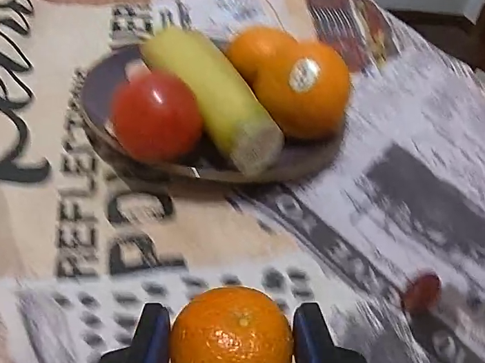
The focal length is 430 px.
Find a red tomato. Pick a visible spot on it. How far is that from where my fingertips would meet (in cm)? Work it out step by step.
Where the fingertips would meet: pixel (233, 318), depth ≈ 13.1 cm
Red tomato: pixel (154, 110), depth ≈ 21.0 cm
Forward = object depth - fingertip depth = 21.0 - 13.1 = 7.9 cm
Right of the fingertips ≈ -4.0 cm
Down from the fingertips ≈ -8.4 cm
Straight-line distance = √(forward² + right² + down²) = √(7.9² + (-4.0)² + (-8.4)²) = 12.2 cm
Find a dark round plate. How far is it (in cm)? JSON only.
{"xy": [300, 160], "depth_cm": 26.2}
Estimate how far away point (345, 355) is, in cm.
9.2
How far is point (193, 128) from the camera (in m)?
0.22
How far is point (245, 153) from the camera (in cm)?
23.4
